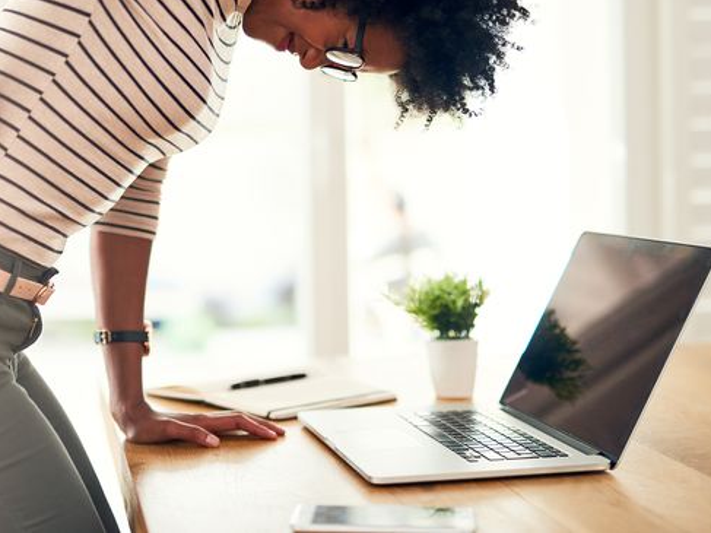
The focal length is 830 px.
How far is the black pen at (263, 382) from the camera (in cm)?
128.1
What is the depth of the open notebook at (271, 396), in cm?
121.1
